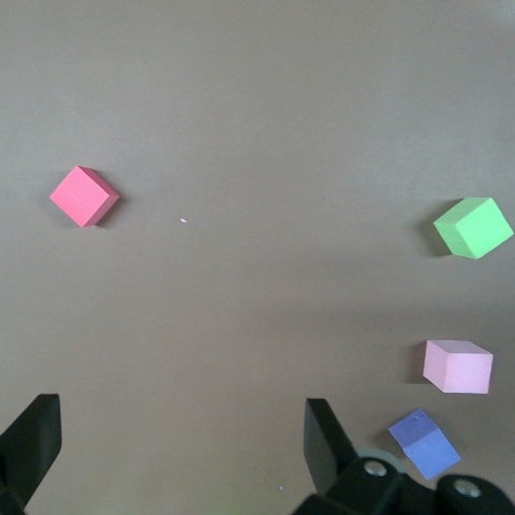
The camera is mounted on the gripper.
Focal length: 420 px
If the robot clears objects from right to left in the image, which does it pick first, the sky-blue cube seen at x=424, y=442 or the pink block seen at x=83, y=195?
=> The sky-blue cube
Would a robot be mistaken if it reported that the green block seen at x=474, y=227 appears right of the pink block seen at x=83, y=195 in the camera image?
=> No
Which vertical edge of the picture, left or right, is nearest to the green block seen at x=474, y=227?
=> Right
